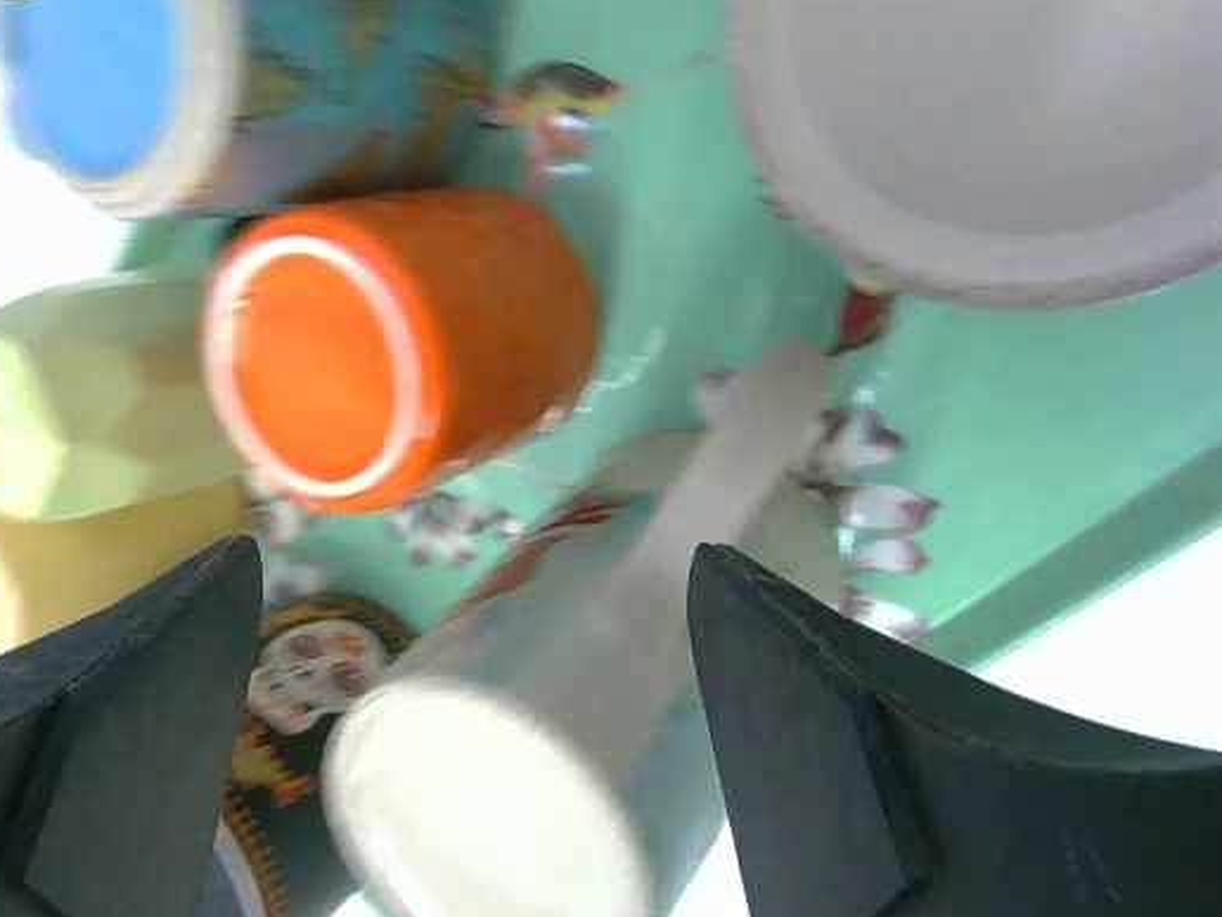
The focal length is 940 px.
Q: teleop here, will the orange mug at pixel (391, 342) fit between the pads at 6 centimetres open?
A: No.
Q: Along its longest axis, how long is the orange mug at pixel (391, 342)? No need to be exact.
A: 11 centimetres.
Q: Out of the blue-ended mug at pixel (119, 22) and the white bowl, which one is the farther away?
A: The blue-ended mug.
